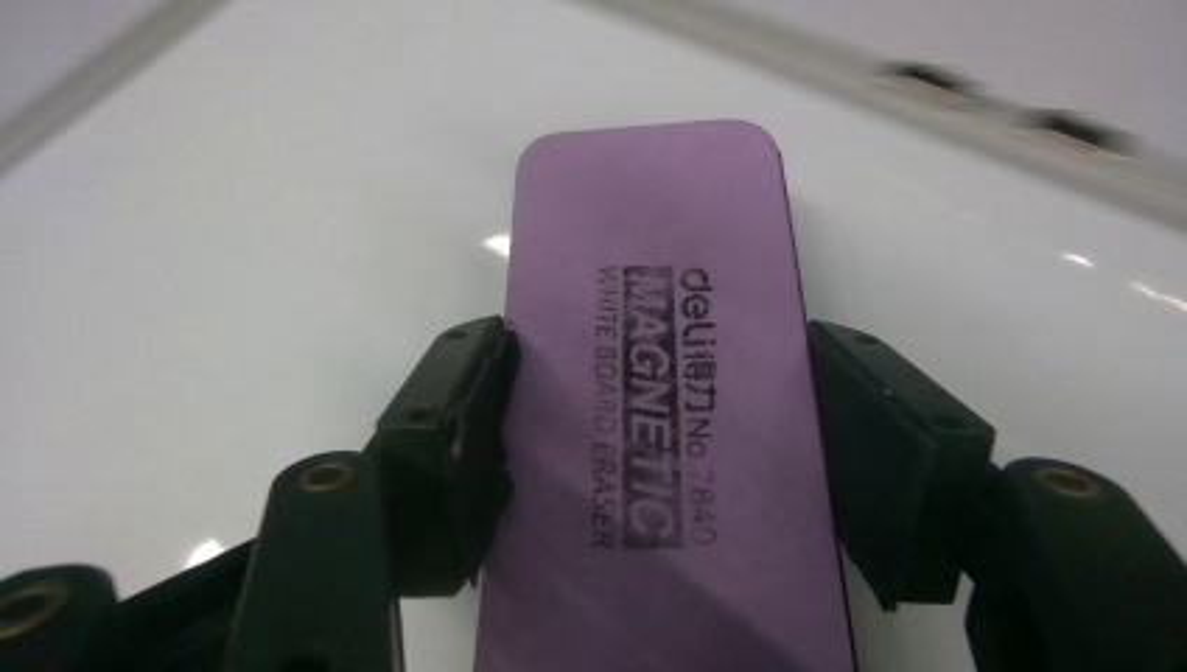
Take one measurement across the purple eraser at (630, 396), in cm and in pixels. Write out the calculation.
True size ≈ 4.1 cm
Edge pixels: (513, 396), (813, 396)
Size in pixels = 813 - 513 = 300 px
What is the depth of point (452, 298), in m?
0.139
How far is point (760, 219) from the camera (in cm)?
9.3
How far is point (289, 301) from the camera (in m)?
0.144
